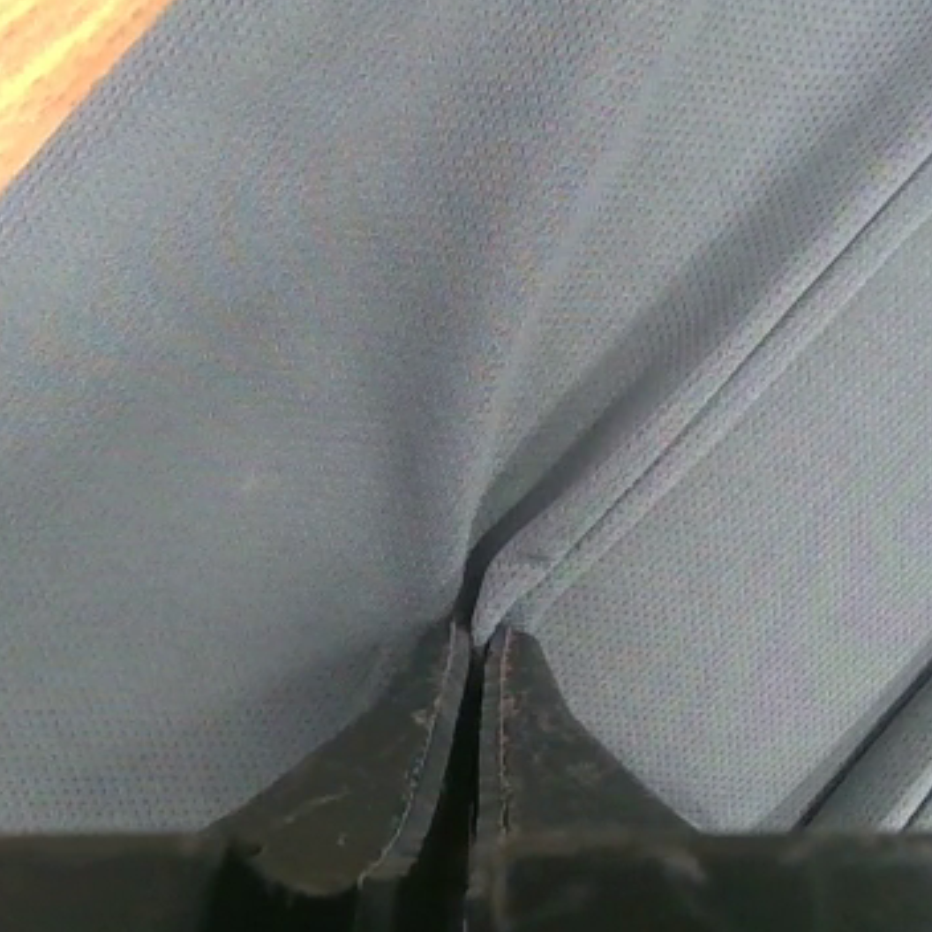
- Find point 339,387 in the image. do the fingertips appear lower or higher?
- lower
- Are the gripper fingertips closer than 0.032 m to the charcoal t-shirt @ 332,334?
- no
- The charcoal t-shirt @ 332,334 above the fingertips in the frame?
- yes
